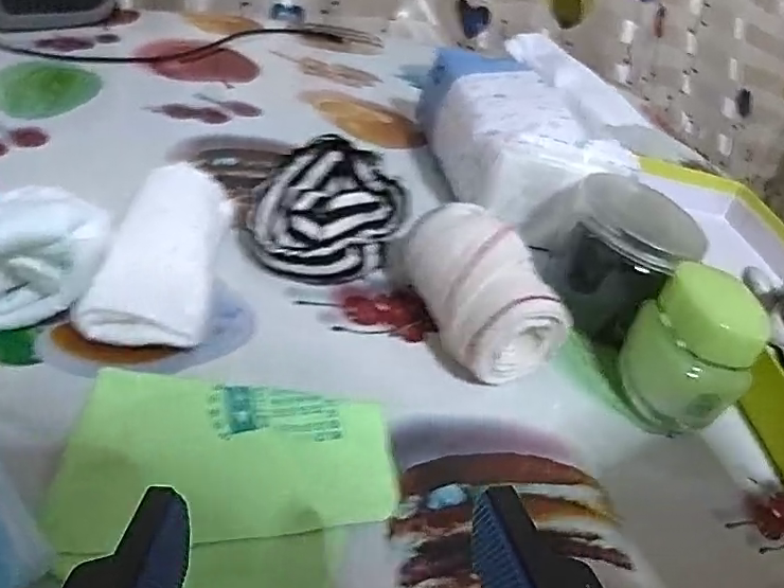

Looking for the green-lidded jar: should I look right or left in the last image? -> Right
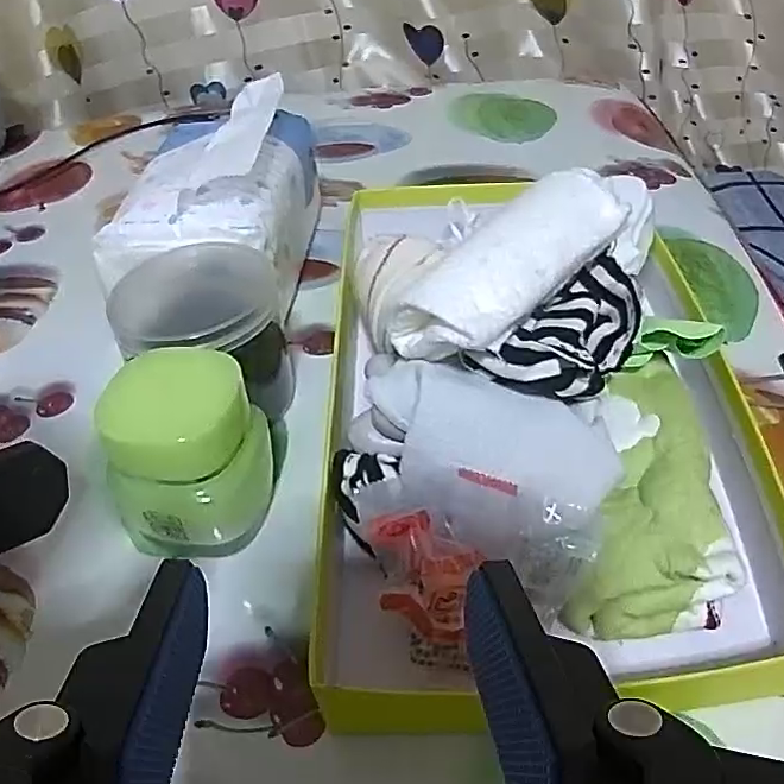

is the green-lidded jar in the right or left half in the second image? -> Left
